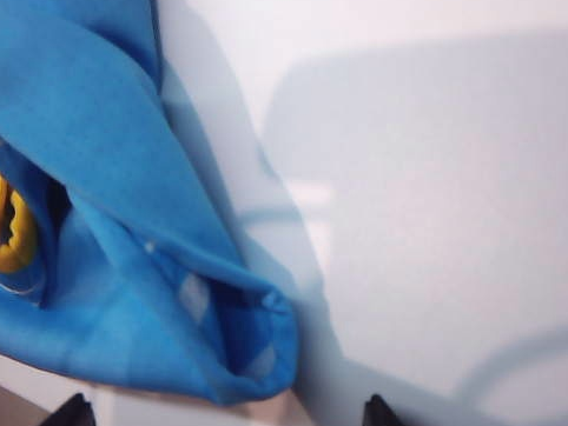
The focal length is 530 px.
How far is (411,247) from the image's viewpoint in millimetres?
111

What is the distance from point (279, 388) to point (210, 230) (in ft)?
0.129

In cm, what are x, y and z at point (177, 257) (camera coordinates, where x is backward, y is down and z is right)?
(-12.0, 1.0, -2.4)

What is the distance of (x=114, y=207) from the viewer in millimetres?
118

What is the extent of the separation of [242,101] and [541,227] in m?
0.076

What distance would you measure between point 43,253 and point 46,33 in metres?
0.074

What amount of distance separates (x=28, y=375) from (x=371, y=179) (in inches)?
6.72

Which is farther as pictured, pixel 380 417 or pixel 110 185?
pixel 110 185

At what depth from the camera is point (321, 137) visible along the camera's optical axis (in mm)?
122

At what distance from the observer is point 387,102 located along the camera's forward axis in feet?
0.367

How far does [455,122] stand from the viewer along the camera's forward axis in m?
0.104

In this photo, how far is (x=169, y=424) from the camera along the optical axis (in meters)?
0.162

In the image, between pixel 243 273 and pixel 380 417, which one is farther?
pixel 243 273

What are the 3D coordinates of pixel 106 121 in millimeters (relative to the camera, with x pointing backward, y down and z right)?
(-125, -21, -41)

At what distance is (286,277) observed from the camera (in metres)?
0.131

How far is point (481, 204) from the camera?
0.101 metres

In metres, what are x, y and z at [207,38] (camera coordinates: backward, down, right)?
(-0.143, -0.047, -0.020)

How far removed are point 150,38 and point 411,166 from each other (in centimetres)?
8.5

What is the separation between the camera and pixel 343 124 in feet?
0.389

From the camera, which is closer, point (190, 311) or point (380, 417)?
point (380, 417)

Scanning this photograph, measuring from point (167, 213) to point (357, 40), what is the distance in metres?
0.057
